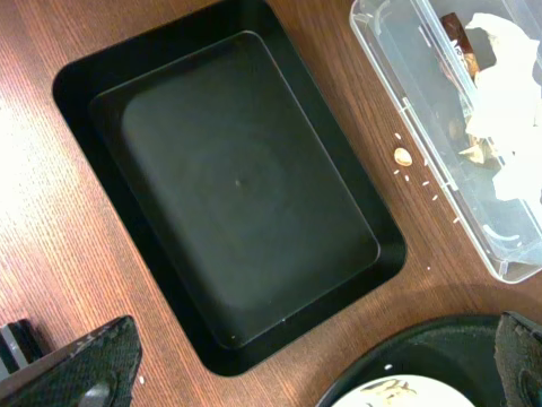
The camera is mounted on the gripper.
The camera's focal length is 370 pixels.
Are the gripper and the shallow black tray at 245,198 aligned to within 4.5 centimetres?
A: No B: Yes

A

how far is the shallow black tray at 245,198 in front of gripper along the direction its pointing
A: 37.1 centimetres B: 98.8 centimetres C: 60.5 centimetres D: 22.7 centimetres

D

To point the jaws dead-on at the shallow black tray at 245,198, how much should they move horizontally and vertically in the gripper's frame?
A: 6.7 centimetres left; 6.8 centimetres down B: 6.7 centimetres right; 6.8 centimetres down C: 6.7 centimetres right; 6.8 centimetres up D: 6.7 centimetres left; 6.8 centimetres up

A

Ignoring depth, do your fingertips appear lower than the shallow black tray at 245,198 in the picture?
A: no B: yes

B

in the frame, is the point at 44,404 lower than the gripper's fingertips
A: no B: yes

B

